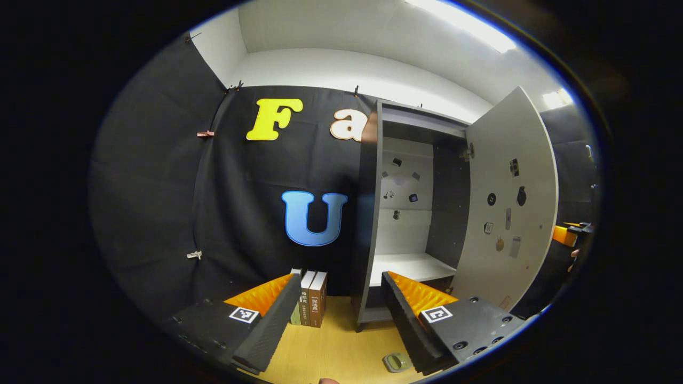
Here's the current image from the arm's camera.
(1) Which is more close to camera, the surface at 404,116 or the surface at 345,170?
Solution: the surface at 404,116
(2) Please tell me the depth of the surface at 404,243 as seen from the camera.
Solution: roughly 760 millimetres
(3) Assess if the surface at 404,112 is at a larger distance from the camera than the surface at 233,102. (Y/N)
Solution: N
